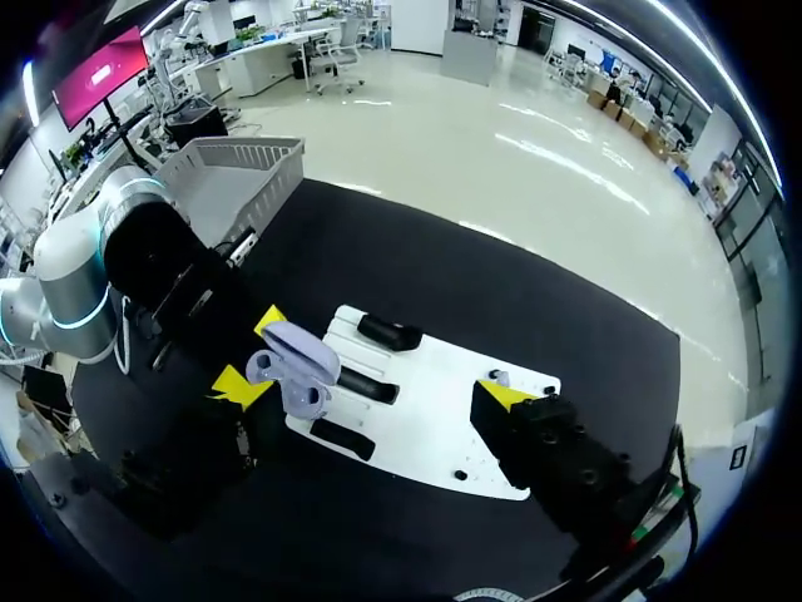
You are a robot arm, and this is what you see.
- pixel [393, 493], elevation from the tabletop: 0.0cm.
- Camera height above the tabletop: 29.4cm.
